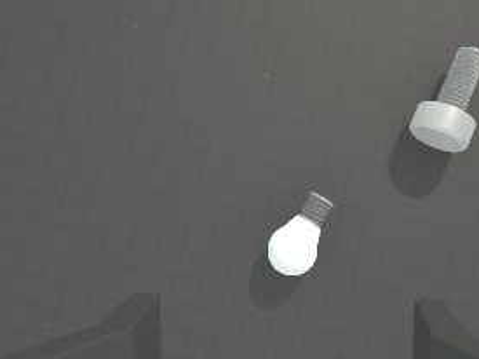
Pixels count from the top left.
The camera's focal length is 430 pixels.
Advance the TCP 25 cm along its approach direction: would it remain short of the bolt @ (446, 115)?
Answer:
No
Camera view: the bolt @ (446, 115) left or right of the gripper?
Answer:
Right
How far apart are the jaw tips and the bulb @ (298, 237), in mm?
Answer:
106 mm
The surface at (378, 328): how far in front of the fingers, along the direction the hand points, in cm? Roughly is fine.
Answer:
12 cm
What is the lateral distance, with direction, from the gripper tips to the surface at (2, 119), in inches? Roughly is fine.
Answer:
Left by 7 in
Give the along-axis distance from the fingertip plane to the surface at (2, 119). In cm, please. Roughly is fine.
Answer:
13 cm
